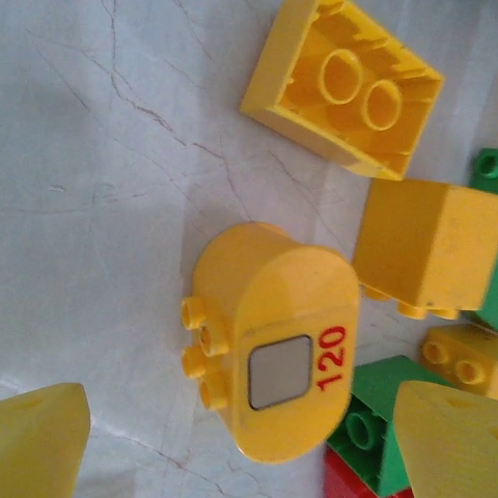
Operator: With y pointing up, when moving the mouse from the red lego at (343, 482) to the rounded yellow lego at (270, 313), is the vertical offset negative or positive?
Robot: positive
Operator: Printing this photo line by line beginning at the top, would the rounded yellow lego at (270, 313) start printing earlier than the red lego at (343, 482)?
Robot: yes
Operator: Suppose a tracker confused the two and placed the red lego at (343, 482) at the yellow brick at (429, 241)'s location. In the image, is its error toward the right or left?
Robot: right
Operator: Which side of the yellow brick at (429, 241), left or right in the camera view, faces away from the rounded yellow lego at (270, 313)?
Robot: right
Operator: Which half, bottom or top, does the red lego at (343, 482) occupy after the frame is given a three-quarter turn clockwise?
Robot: top
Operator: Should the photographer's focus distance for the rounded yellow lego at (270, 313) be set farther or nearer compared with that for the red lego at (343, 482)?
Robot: nearer
